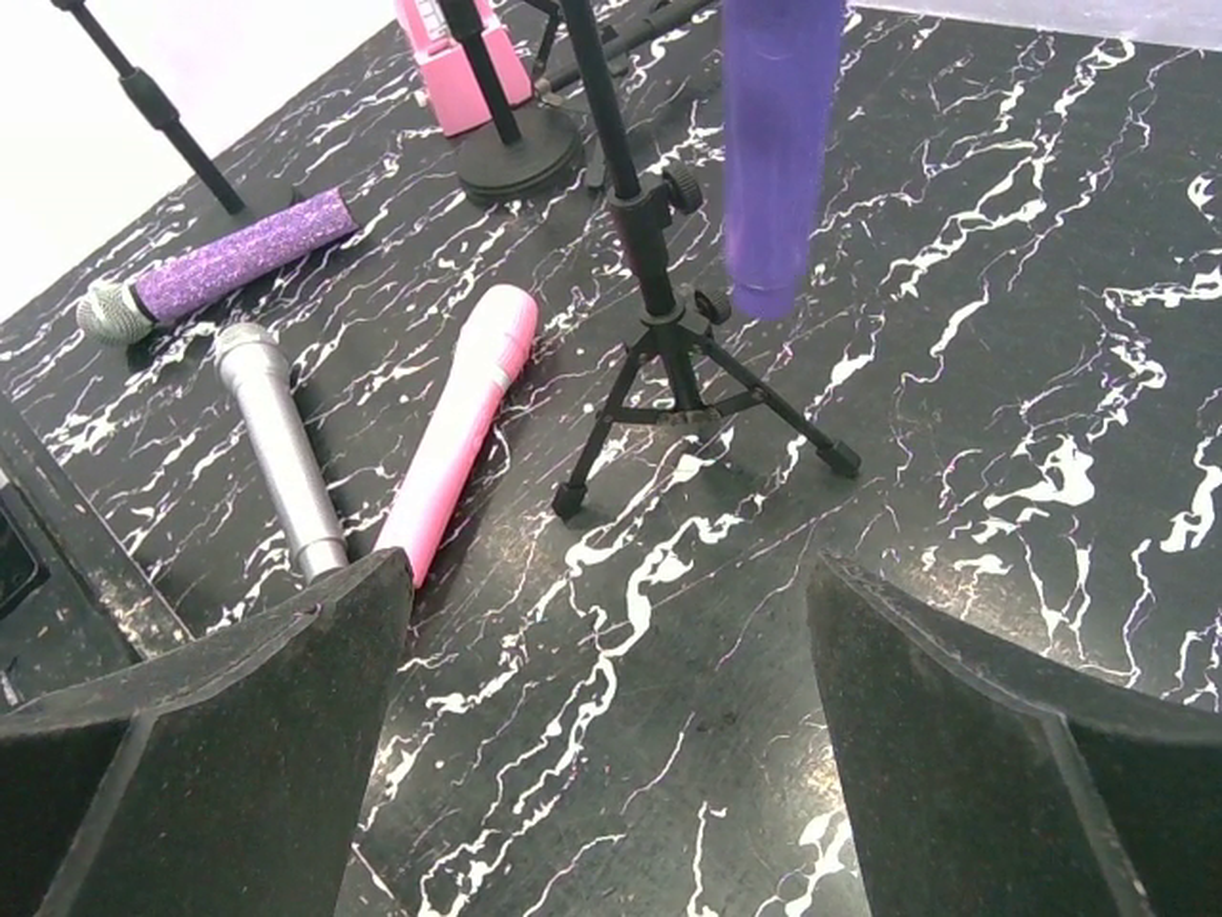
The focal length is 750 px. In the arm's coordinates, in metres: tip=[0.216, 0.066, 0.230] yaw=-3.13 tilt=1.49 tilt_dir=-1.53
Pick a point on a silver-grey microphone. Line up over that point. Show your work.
Silver-grey microphone: pixel (252, 367)
Where the gripper would land: (740, 797)
Offset right in the image ~ -0.301 m
Offset up in the image ~ 0.281 m
Image right, in the arm's axes = (cos(yaw), sin(yaw)) = (cos(-3.13), sin(-3.13)) = (-1.000, -0.012)
Image up, in the arm's axes = (-sin(yaw), cos(yaw)) = (0.012, -1.000)
Move = offset right * image right + offset up * image up = -0.301 * (-1.000, -0.012) + 0.281 * (0.012, -1.000) = (0.304, -0.277) m
Target = tip + move = (0.216, 0.066) + (0.304, -0.277) = (0.520, -0.211) m
Distance to move = sqrt(0.304**2 + (-0.277)**2) = 0.411 m
Lined up already (within 0.02 m)? 0.411 >= 0.02, so no
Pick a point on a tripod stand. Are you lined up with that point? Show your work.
Tripod stand: pixel (642, 201)
Where the gripper would land: (740, 797)
Offset right in the image ~ -0.001 m
Offset up in the image ~ 0.189 m
Image right, in the arm's axes = (cos(yaw), sin(yaw)) = (cos(-3.13), sin(-3.13)) = (-1.000, -0.012)
Image up, in the arm's axes = (-sin(yaw), cos(yaw)) = (0.012, -1.000)
Move = offset right * image right + offset up * image up = -0.001 * (-1.000, -0.012) + 0.189 * (0.012, -1.000) = (0.003, -0.189) m
Target = tip + move = (0.216, 0.066) + (0.003, -0.189) = (0.219, -0.123) m
Distance to move = sqrt(0.003**2 + (-0.189)**2) = 0.189 m
Lined up (within 0.02 m)? 0.189 >= 0.02, so no
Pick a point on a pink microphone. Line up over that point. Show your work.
Pink microphone: pixel (499, 333)
Where the gripper would land: (740, 797)
Offset right in the image ~ -0.119 m
Offset up in the image ~ 0.268 m
Image right, in the arm's axes = (cos(yaw), sin(yaw)) = (cos(-3.13), sin(-3.13)) = (-1.000, -0.012)
Image up, in the arm's axes = (-sin(yaw), cos(yaw)) = (0.012, -1.000)
Move = offset right * image right + offset up * image up = -0.119 * (-1.000, -0.012) + 0.268 * (0.012, -1.000) = (0.122, -0.267) m
Target = tip + move = (0.216, 0.066) + (0.122, -0.267) = (0.338, -0.201) m
Distance to move = sqrt(0.122**2 + (-0.267)**2) = 0.294 m
Lined up already (within 0.02 m)? 0.294 >= 0.02, so no
